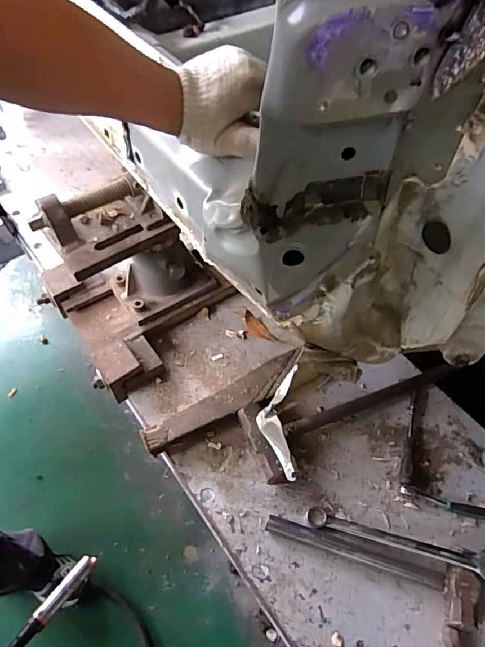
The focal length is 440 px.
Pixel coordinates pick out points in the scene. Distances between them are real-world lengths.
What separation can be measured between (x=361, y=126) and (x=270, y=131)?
6.1 cm

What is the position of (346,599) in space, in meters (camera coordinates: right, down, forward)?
(0.156, 0.416, 0.627)

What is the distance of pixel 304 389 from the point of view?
48.8 centimetres

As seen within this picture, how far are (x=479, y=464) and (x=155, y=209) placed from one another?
0.707 meters

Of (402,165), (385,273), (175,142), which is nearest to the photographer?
(402,165)

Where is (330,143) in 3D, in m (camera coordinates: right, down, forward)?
(0.061, -0.124, 0.324)

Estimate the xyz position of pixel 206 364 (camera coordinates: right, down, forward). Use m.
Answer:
(-0.073, 0.087, 0.881)

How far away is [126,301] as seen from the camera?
2.998 ft

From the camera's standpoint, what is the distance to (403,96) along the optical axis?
281 millimetres

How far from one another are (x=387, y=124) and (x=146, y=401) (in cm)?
65.8

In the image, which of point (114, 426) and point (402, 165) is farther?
point (114, 426)

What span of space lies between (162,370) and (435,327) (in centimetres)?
56.6

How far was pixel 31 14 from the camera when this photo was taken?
1.033 feet

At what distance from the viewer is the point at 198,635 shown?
39.87 inches

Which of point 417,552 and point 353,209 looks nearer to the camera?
point 353,209

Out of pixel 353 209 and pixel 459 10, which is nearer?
pixel 459 10

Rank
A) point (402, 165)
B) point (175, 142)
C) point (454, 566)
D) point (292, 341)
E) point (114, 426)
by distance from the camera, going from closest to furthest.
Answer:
point (402, 165)
point (175, 142)
point (454, 566)
point (292, 341)
point (114, 426)

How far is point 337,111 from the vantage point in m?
0.287

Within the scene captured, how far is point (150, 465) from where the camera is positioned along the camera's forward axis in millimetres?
1278

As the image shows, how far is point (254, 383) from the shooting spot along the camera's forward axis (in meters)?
0.807

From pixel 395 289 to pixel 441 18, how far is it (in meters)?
0.238

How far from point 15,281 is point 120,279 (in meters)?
1.027

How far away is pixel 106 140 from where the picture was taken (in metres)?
0.669
